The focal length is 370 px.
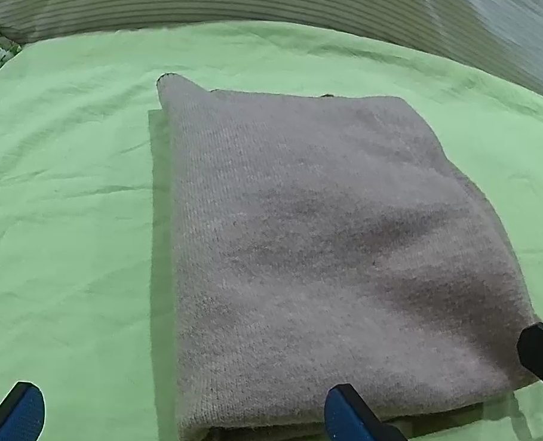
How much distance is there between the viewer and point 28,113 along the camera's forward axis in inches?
12.36

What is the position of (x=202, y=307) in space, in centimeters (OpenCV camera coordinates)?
(-3.1, 3.9, 15.9)

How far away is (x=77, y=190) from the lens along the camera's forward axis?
25.1cm

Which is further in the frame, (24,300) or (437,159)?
(437,159)

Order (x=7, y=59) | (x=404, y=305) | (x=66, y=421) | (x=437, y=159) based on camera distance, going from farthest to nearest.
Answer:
(x=7, y=59) > (x=437, y=159) > (x=404, y=305) > (x=66, y=421)

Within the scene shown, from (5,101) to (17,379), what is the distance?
33.8 centimetres

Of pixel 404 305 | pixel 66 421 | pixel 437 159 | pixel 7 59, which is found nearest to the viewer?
pixel 66 421

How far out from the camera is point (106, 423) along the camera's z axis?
0.457 ft

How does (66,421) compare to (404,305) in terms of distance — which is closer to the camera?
(66,421)

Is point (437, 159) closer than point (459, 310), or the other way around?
point (459, 310)

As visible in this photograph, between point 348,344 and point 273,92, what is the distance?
1.003 feet

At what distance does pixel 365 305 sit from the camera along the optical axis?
181 mm

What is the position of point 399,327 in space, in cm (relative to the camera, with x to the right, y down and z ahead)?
(6.8, 5.2, 17.5)

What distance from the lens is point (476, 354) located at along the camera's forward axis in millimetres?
170

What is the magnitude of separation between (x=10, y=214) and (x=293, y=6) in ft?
1.424

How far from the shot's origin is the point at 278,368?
0.138 metres

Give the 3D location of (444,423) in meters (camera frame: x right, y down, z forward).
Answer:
(0.104, 0.105, 0.165)

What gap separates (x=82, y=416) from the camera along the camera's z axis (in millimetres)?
139

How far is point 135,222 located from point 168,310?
0.242 ft

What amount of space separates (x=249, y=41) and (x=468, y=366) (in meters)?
0.441

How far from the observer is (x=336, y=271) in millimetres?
193

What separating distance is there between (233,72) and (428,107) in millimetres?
232

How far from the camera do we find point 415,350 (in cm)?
16.6
